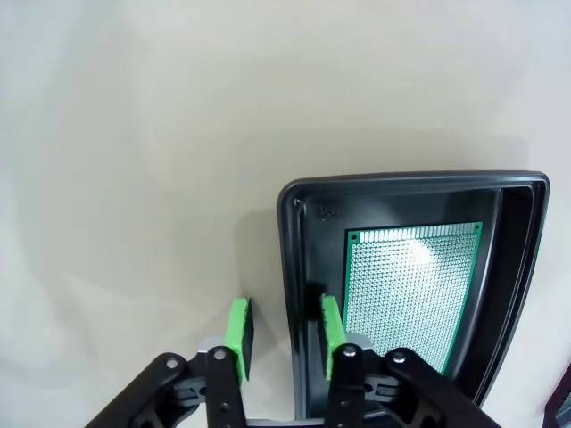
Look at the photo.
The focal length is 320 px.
[request] What distance is the board seen at (x=410, y=295) from the camera at? A rough figure will do. Reply in plain English.
[reply] The depth is 17 cm.
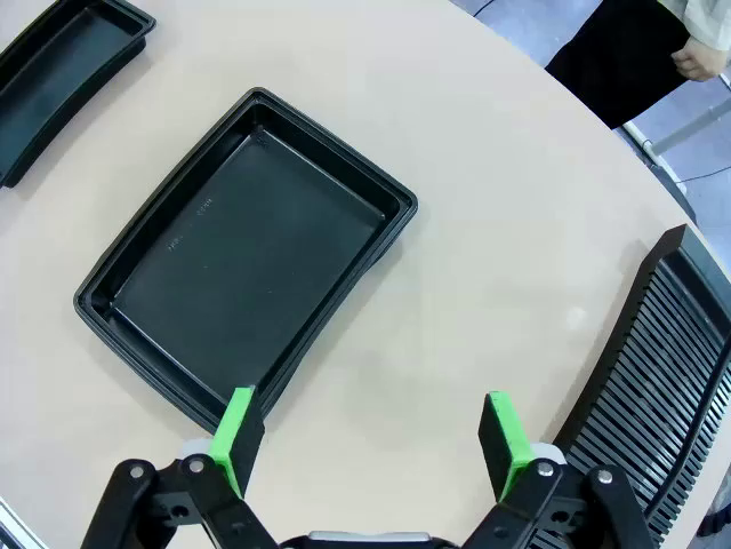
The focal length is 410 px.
[request] What distance is the tray seen at (x=246, y=263) from the camera at? A rough figure will do. Reply in plain English.
[reply] The depth is 26 cm.
